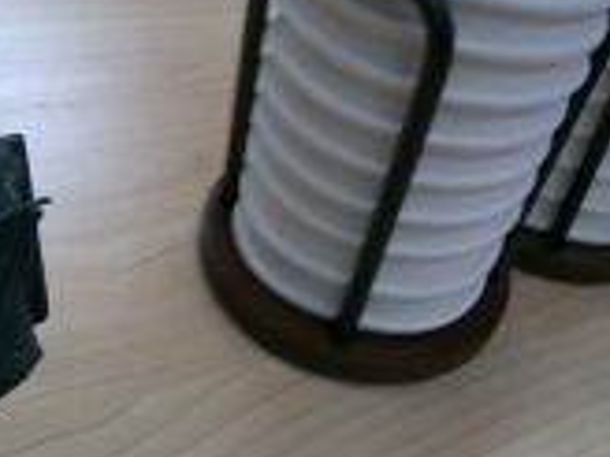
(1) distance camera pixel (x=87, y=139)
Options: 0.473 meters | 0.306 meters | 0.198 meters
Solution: 0.306 meters
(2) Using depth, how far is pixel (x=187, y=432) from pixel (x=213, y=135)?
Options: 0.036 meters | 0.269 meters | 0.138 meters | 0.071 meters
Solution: 0.138 meters
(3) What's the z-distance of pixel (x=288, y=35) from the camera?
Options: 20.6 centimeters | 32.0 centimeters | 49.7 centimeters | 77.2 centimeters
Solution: 20.6 centimeters
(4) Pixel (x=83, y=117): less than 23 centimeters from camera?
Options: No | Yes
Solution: No
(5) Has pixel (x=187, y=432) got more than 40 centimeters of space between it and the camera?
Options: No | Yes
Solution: No
